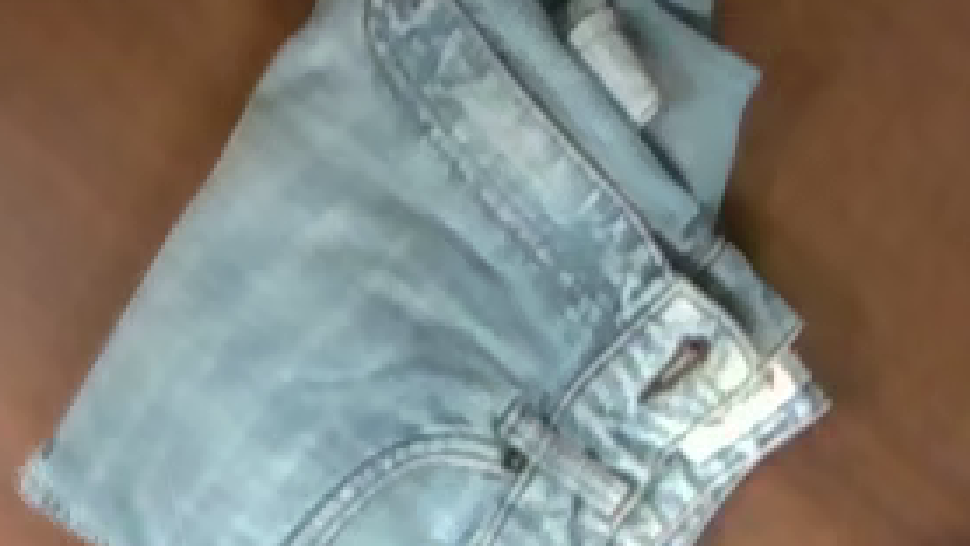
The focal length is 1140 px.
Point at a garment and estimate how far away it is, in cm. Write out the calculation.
Position in the image: (446, 386)
Endpoints: (224, 152), (741, 475)
Apparent size = sqrt((741 - 224)^2 + (475 - 152)^2) = 610 px
Actual size ≈ 20.6 cm
Distance = focal length * actual size / apparent size = 1140 * 20.6 / 610 = 38.5 cm
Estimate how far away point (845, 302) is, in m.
0.409
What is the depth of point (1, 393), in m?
0.409
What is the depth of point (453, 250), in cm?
37.3
